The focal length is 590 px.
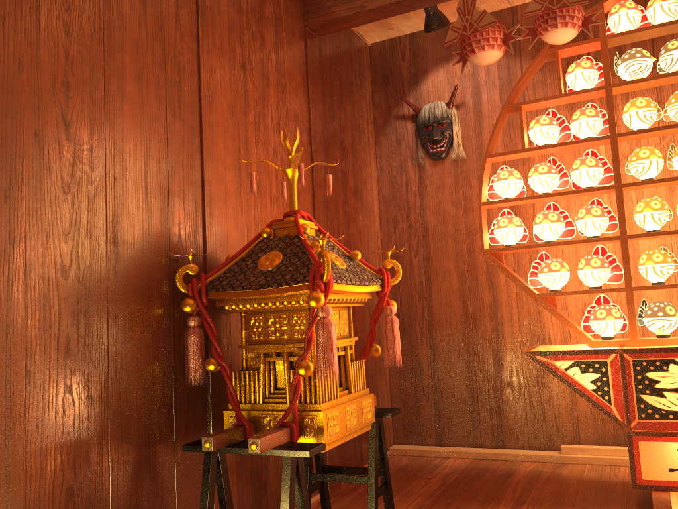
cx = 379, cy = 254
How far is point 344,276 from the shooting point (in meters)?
1.95

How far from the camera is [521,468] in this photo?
2953 mm

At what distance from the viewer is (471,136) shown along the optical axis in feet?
11.3

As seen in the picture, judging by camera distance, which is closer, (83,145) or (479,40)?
(83,145)

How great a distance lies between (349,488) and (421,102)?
2226 millimetres

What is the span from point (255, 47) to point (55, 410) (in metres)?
1.69

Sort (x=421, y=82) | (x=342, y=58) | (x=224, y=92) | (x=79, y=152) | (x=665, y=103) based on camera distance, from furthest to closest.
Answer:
(x=421, y=82) > (x=342, y=58) > (x=665, y=103) > (x=224, y=92) > (x=79, y=152)

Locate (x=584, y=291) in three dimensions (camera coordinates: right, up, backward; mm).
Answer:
(885, -159, -2533)

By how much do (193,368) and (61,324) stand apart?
18.0 inches

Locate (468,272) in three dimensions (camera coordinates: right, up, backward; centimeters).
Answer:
(51, -11, -339)

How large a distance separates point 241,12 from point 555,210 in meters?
1.64

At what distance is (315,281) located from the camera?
5.77ft

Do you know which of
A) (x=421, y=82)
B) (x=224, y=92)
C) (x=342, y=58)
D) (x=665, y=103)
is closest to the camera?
(x=224, y=92)

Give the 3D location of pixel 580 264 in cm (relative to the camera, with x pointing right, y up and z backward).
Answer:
(88, -4, -256)

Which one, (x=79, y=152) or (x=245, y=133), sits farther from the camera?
(x=245, y=133)

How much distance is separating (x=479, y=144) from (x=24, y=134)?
2438mm

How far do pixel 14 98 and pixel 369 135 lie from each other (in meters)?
2.31

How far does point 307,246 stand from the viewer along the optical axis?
1.90 meters

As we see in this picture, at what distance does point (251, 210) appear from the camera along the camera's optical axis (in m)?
2.41

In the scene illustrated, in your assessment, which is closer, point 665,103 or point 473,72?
point 665,103

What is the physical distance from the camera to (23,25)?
1544 millimetres

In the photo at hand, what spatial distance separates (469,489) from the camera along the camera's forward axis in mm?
2658

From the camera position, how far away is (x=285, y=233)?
2060mm
